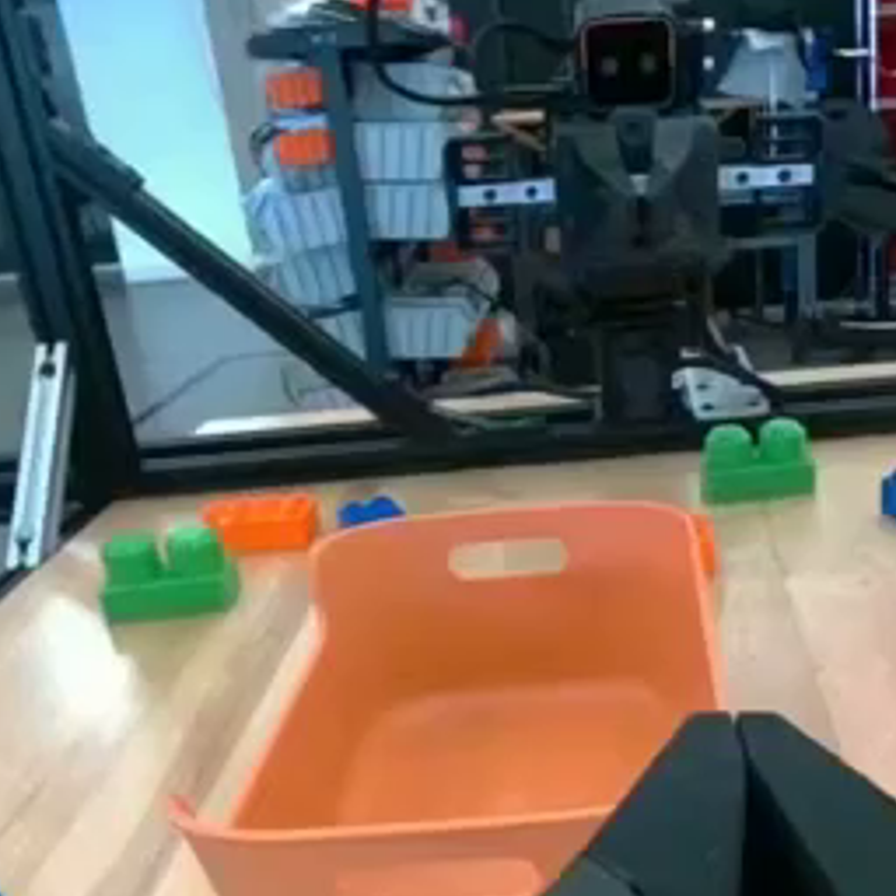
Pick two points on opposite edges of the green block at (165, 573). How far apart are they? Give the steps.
True span ≈ 6.1 cm
Edges: (107, 579), (232, 567)
Apparent span = √((232 - 107)² + (579 - 567)²) = 126 px
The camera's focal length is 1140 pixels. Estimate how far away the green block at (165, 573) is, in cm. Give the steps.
Depth = focal length · true span / apparent span = 1140 · 6.1 / 126 = 55.2 cm
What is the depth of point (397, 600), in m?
0.435
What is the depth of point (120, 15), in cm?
386.8
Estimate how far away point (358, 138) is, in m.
2.591
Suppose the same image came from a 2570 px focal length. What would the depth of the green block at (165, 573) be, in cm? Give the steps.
Depth = focal length · true span / apparent span = 2570 · 6.1 / 126 = 124.4 cm
